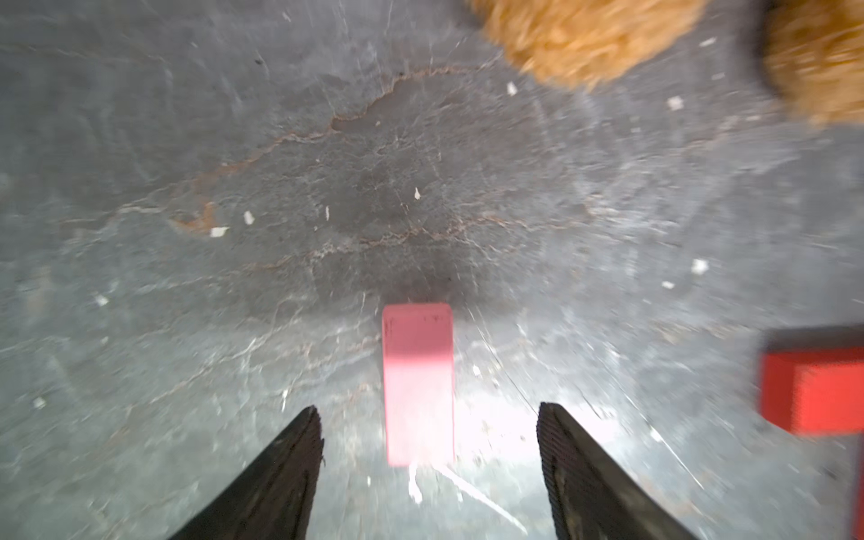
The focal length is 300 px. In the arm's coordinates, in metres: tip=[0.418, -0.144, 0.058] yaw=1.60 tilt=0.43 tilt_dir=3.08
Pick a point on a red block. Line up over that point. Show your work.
Red block: pixel (418, 325)
Going straight down, the gripper lands at: (429, 389)
Error right in the picture ~ -0.004 m
Error up in the picture ~ 0.025 m
Picture right, in the arm's axes = (cos(yaw), sin(yaw)) = (cos(1.60), sin(1.60)) = (-0.029, 1.000)
Picture up, in the arm's axes = (-sin(yaw), cos(yaw)) = (-1.000, -0.029)
Move = error right * picture right + error up * picture up = -0.004 * (-0.029, 1.000) + 0.025 * (-1.000, -0.029) = (-0.025, -0.005) m
Goal = tip + move = (0.418, -0.144) + (-0.025, -0.005) = (0.393, -0.149) m
Length of the move = sqrt((-0.025)**2 + (-0.005)**2) = 0.025 m
Lined up before moving (within 0.02 m)? 0.025 >= 0.02, so no
